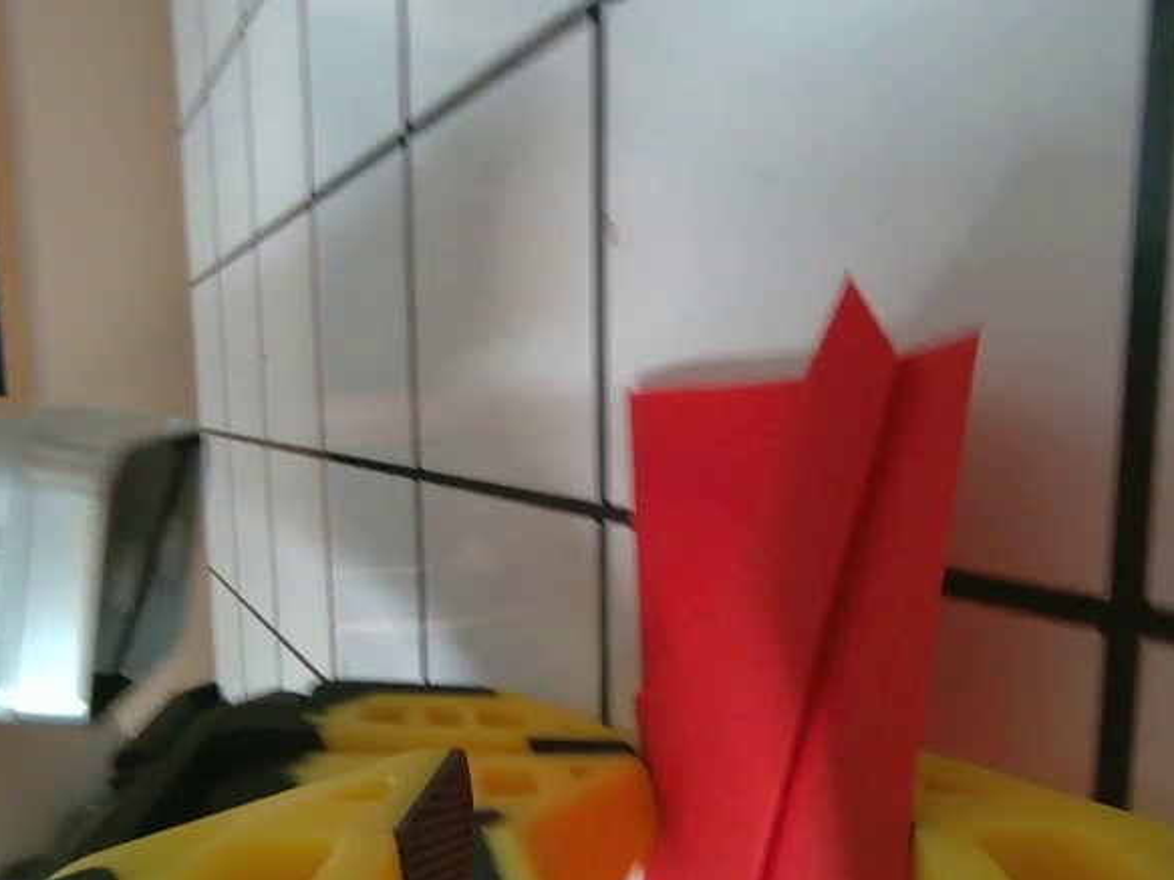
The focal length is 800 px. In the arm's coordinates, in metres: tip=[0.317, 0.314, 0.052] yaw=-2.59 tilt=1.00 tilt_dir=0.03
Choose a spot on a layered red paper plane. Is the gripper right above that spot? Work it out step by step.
Layered red paper plane: pixel (792, 502)
Where the gripper would land: (864, 718)
Gap right in the image ≈ -0.003 m
Gap up in the image ≈ 0.032 m
Image right, in the arm's axes = (cos(yaw), sin(yaw)) = (cos(-2.59), sin(-2.59)) = (-0.852, -0.524)
Image up, in the arm's axes = (-sin(yaw), cos(yaw)) = (0.524, -0.852)
Move = gap right × image right + gap up × image up = -0.003 × (-0.852, -0.524) + 0.032 × (0.524, -0.852) = (0.019, -0.026) m
New position = tip + move = (0.317, 0.314) + (0.019, -0.026) = (0.336, 0.288) m
Distance to move = √(0.019² + (-0.026)²) = 0.032 m
Lined up (within 0.02 m)? 0.032 ≥ 0.02, so no
